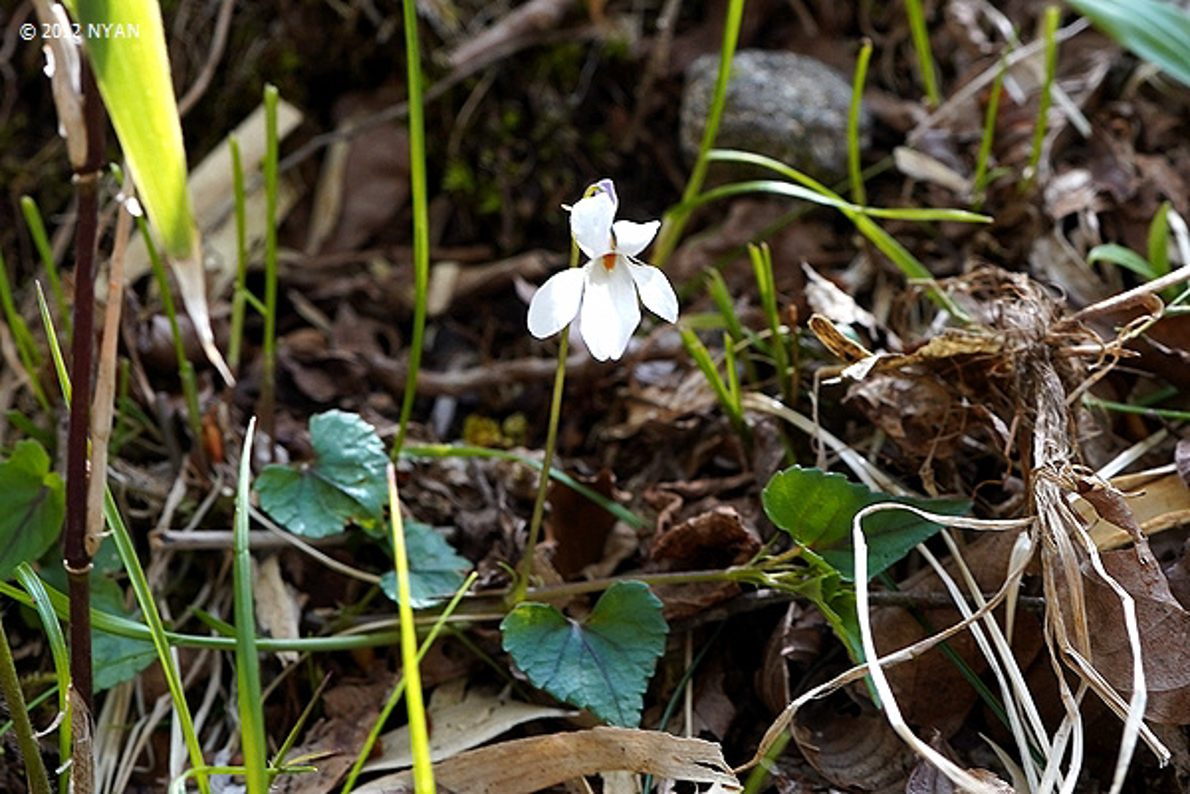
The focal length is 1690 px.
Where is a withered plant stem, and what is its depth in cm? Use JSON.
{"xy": [80, 394], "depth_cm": 17.7}
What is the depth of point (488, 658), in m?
0.22
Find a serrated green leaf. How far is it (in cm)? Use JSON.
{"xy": [835, 513], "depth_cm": 19.8}
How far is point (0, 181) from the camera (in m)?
0.29
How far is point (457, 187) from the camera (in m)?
0.30
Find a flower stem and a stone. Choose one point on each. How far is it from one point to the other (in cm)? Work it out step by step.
Flower stem: pixel (548, 461), depth ≈ 20.2 cm
Stone: pixel (776, 110), depth ≈ 28.5 cm
Offset across the image ≈ 6.7 cm
Depth offset = 28.5 - 20.2 = 8.3 cm
Total distance = sqrt(offset across the image^2 + depth offset^2) = sqrt(6.7^2 + 8.3^2) = 10.7 cm
